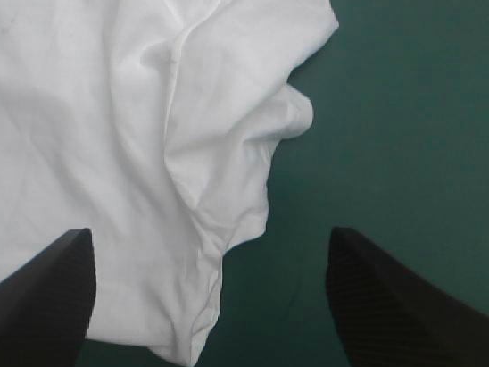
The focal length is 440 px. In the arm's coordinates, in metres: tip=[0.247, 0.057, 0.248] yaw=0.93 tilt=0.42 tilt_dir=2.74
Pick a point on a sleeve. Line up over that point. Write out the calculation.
Sleeve: at (234, 105)
Spot straight below the gripper: (228, 207)
Offset right in the image ≈ 0.002 m
Offset up in the image ≈ 0.065 m
Image right, in the arm's axes = (cos(yaw), sin(yaw)) = (cos(0.93), sin(0.93)) = (0.598, 0.802)
Image up, in the arm's axes = (-sin(yaw), cos(yaw)) = (-0.802, 0.598)
Move = offset right × image right + offset up × image up = 0.002 × (0.598, 0.802) + 0.065 × (-0.802, 0.598) = (-0.051, 0.040) m
New position = tip + move = (0.247, 0.057) + (-0.051, 0.040) = (0.196, 0.097) m
Distance to move = √((-0.051)² + 0.040²) = 0.065 m
Lined up to begin with (within 0.02 m)? 0.065 ≥ 0.02, so no
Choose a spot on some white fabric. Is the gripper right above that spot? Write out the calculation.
White fabric: at (103, 90)
Spot straight below the gripper: (228, 207)
Offset right in the image ≈ -0.085 m
Offset up in the image ≈ 0.074 m
Image right, in the arm's axes = (cos(yaw), sin(yaw)) = (cos(0.93), sin(0.93)) = (0.598, 0.802)
Image up, in the arm's axes = (-sin(yaw), cos(yaw)) = (-0.802, 0.598)
Move = offset right × image right + offset up × image up = -0.085 × (0.598, 0.802) + 0.074 × (-0.802, 0.598) = (-0.110, -0.024) m
New position = tip + move = (0.247, 0.057) + (-0.110, -0.024) = (0.137, 0.033) m
Distance to move = √((-0.110)² + (-0.024)²) = 0.113 m
Lined up (within 0.02 m)? 0.113 ≥ 0.02, so no
